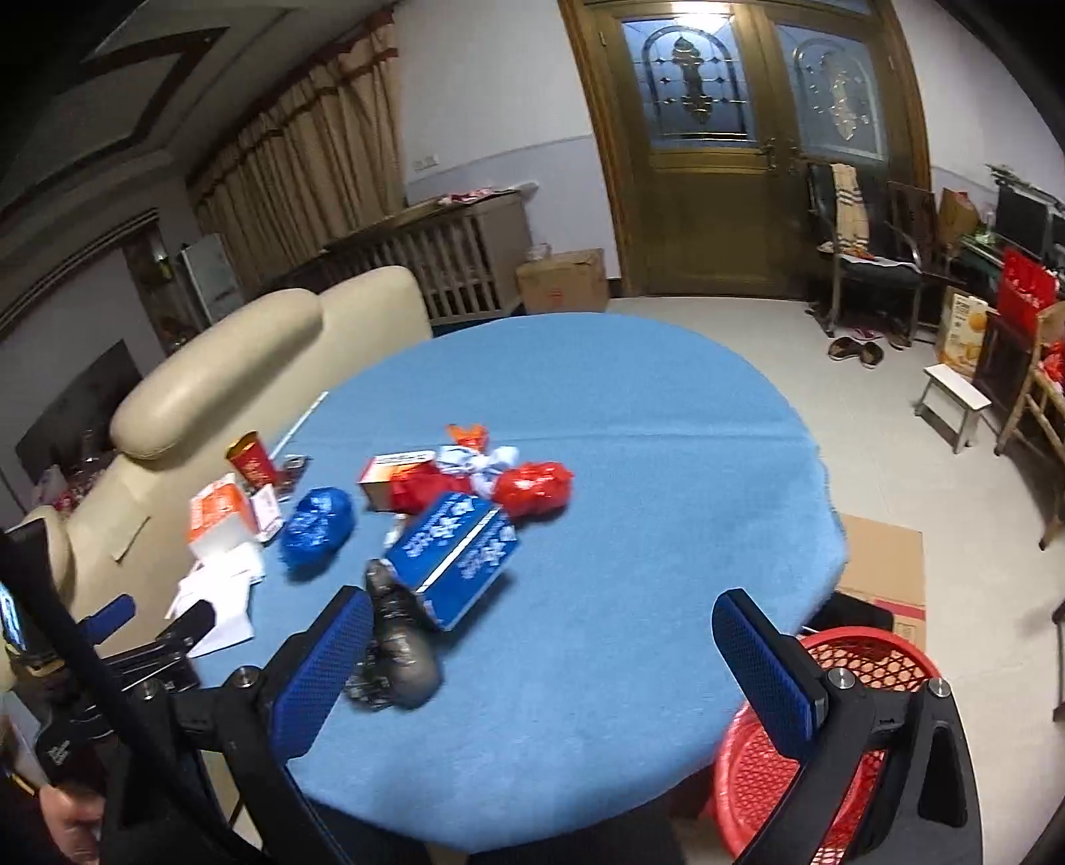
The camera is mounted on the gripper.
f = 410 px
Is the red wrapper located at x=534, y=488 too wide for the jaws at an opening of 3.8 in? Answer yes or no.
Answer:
no
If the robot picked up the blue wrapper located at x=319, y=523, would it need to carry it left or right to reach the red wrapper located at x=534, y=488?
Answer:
right
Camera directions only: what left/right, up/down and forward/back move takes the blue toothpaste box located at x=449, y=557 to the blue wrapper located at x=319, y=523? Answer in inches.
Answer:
6.5 left, 0.1 up, 4.2 forward
